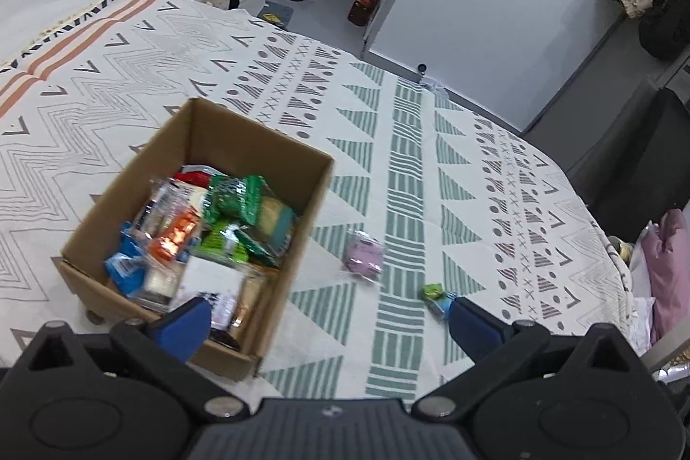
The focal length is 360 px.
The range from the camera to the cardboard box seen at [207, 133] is 0.347 m.
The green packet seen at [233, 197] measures 0.037 m across.
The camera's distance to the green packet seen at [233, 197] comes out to 0.315 m.
